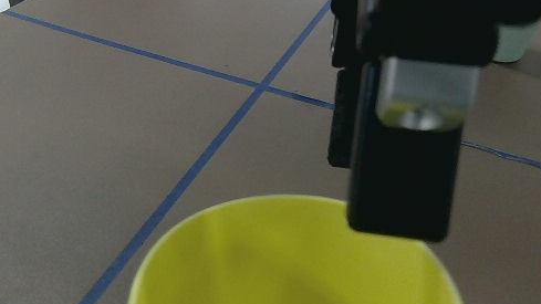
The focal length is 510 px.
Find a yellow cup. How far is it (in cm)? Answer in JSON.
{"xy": [261, 281], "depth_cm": 14.3}
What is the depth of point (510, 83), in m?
0.608
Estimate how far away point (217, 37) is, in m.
0.679
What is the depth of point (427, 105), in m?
0.093
